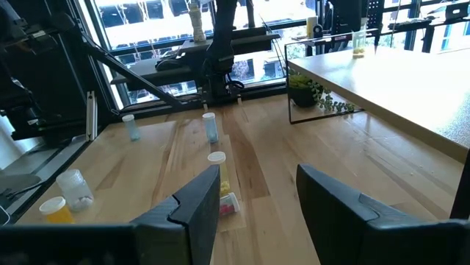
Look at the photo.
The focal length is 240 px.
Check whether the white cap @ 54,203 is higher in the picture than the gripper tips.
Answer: no
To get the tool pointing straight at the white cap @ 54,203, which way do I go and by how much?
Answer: left: 9.9 in, down: 5.4 in
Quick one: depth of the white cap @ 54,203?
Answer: 12.0 in
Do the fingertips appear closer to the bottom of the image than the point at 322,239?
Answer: no
